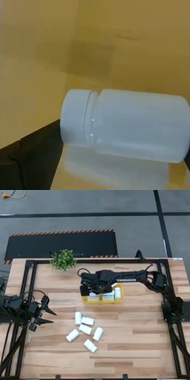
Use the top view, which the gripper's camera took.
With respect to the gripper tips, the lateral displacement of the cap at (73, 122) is 0.027 m left.
